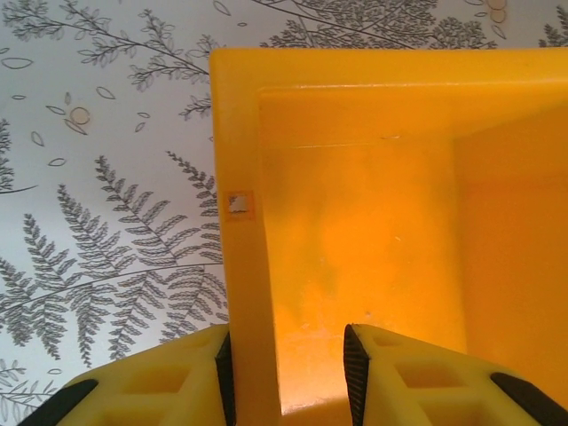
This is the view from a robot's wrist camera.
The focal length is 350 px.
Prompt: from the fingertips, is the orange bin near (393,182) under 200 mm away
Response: yes

